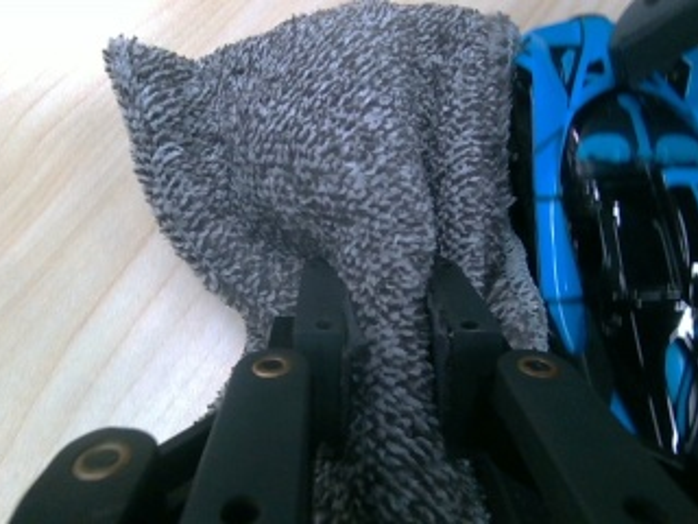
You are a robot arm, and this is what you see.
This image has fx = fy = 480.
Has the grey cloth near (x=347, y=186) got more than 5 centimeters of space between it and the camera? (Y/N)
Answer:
Y.
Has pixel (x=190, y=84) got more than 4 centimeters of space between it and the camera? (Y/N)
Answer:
Y.
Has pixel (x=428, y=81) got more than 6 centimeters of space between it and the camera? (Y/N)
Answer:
Y.
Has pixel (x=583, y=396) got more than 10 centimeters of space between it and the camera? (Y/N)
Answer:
N.
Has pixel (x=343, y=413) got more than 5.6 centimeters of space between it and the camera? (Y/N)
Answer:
Y.
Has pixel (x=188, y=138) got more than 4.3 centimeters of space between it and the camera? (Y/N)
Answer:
Y.
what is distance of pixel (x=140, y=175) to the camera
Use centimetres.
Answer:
Roughly 9.5 centimeters.
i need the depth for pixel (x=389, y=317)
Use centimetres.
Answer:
Roughly 8.3 centimeters.
